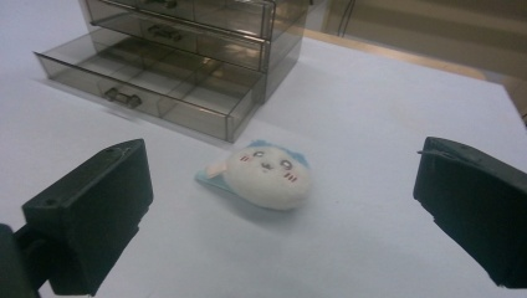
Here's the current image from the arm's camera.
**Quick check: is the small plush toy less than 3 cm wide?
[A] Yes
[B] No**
[B]

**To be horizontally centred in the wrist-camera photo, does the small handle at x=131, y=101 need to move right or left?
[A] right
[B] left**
[A]

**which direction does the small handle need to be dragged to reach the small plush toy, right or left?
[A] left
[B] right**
[B]

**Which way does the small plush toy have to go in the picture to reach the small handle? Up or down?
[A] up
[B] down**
[A]

